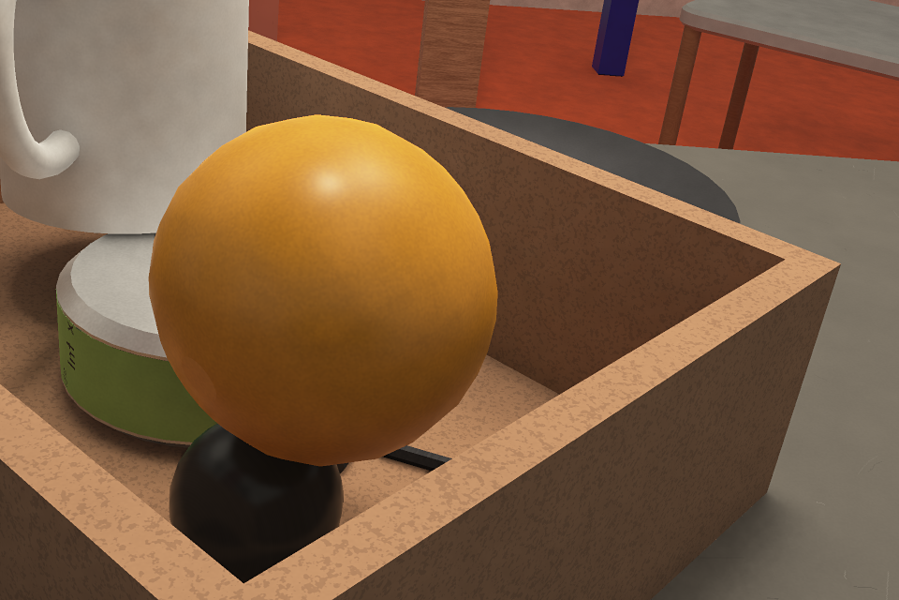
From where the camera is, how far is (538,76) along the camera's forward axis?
2.880 meters

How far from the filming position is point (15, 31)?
308 mm

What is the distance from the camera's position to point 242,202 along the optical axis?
0.651ft

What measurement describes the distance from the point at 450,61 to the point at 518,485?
7.457 feet

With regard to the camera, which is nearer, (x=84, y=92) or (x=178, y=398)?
(x=178, y=398)

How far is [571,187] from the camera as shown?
318 millimetres

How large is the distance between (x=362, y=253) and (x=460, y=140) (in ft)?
0.505

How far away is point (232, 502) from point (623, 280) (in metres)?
0.137

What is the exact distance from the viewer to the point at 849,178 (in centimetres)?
57.3

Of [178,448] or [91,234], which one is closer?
[178,448]

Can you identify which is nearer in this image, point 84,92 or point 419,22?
point 84,92

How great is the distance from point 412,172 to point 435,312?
2.8 cm

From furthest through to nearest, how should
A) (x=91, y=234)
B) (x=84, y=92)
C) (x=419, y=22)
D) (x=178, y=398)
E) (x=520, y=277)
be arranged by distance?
(x=419, y=22)
(x=91, y=234)
(x=520, y=277)
(x=84, y=92)
(x=178, y=398)

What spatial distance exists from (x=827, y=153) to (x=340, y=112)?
2.433 m

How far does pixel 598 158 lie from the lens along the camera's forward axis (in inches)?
20.65

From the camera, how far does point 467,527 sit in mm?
178

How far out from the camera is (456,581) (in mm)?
182

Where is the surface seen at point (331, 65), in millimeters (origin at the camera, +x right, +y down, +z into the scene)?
(-42, -83, 383)

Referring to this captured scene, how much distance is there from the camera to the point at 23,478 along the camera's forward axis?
0.554ft

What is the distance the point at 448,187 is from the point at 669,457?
7.9cm

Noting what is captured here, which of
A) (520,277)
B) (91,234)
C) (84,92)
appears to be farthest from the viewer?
(91,234)

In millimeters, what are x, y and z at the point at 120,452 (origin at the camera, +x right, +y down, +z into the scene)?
(-89, 41, 292)

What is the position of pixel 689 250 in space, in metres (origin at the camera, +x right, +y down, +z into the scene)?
(0.066, -0.014, 0.298)
